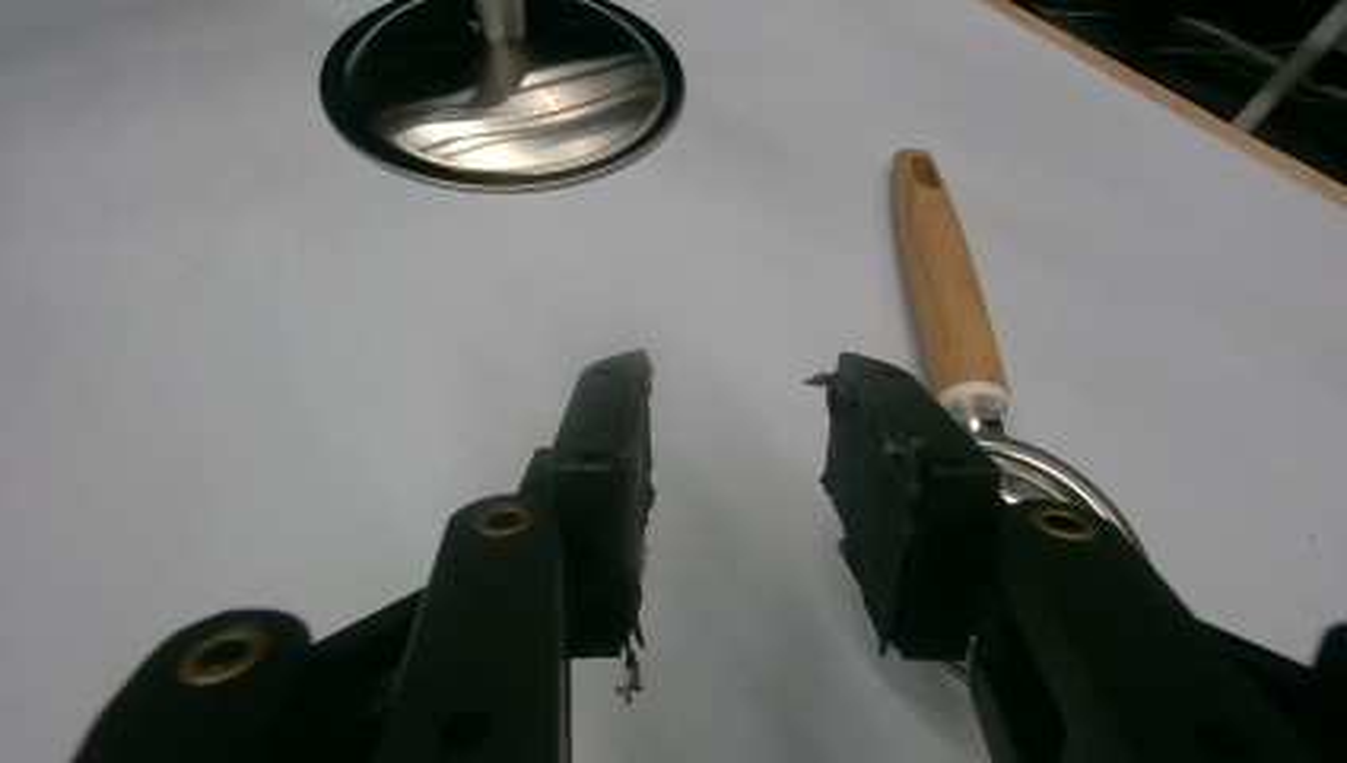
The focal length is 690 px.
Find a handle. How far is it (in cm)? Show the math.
Location: (967, 370)
Opposite edges: (910, 295), (978, 276)
Apparent size = √((978 − 910)² + (295 − 276)²) = 71 px
True size ≈ 2.2 cm
Depth = focal length × true size ÷ apparent size = 690 × 2.2 ÷ 71 = 21.4 cm
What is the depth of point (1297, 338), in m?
0.25
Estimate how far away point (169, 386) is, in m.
0.19
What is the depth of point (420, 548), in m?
0.17
